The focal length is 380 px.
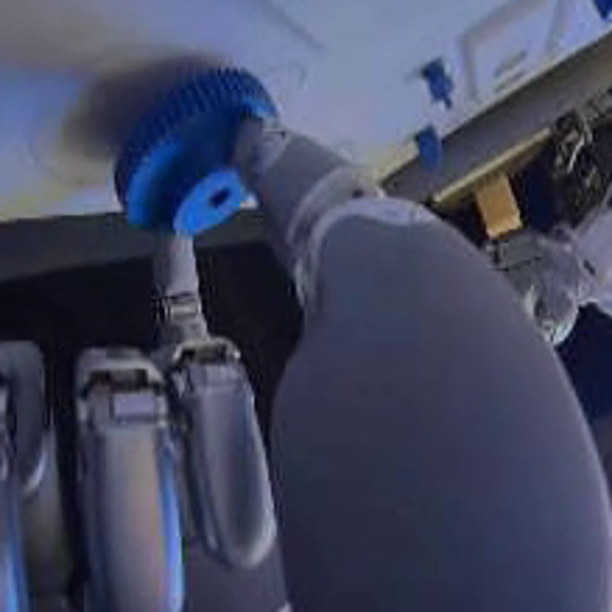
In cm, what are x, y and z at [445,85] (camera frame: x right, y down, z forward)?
(7.7, -9.5, 18.4)

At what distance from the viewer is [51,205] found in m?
0.127

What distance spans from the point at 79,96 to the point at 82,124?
0.040 ft

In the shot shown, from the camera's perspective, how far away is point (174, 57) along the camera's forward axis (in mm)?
99

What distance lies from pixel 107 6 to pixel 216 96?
44mm

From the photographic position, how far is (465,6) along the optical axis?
143 mm

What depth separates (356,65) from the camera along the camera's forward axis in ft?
0.503

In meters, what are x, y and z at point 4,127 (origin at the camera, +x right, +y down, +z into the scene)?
(-0.084, -0.041, 0.080)

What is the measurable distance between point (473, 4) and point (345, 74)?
0.066m

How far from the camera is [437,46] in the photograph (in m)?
0.167

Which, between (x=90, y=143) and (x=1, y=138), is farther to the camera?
(x=90, y=143)

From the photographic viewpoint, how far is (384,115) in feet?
0.733

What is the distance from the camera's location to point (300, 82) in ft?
0.481

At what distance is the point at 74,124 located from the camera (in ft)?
0.320

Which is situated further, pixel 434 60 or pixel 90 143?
pixel 434 60

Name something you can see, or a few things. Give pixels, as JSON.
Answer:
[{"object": "blue ribbed knob", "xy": [194, 155]}]

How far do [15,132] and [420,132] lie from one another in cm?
27.6
